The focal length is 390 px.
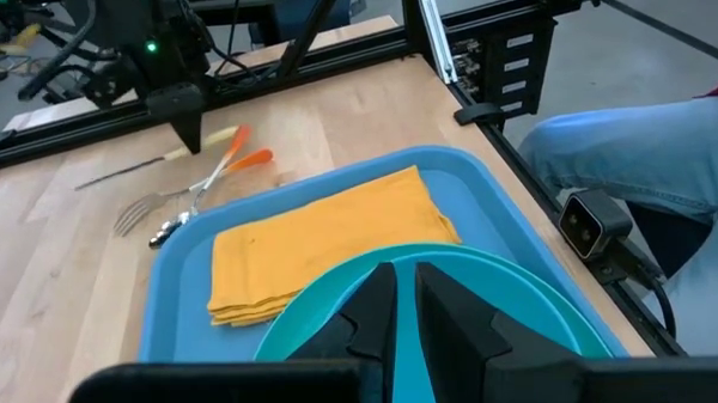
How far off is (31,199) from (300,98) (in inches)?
15.58

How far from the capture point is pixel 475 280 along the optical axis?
0.254 m

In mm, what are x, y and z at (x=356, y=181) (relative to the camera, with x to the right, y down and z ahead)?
(-3, -23, 434)

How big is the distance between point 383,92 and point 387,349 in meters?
0.533

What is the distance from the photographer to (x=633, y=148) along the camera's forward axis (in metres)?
0.706

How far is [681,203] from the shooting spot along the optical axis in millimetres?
656

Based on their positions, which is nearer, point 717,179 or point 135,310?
point 135,310

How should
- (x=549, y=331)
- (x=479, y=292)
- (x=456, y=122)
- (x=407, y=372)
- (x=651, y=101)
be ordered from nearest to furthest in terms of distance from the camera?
1. (x=549, y=331)
2. (x=479, y=292)
3. (x=407, y=372)
4. (x=456, y=122)
5. (x=651, y=101)

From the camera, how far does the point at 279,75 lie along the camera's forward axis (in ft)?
2.002

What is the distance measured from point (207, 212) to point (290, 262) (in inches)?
4.80

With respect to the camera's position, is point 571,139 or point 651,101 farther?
point 651,101

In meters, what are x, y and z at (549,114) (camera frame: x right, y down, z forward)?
(0.841, -0.385, 1.692)

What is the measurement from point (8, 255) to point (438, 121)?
0.545 m

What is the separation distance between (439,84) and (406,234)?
0.932 ft

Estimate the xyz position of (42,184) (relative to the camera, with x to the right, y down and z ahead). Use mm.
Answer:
(-450, -24, 551)

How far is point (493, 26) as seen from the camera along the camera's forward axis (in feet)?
2.028

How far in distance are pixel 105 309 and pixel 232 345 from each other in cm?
15.1

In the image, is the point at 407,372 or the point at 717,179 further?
the point at 717,179

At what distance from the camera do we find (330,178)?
1.411 feet

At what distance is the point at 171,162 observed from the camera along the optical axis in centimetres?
53.6

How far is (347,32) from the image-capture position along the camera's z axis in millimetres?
707

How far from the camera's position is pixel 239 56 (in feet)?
2.328

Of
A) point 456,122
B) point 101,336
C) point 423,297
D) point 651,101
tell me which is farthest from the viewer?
point 651,101
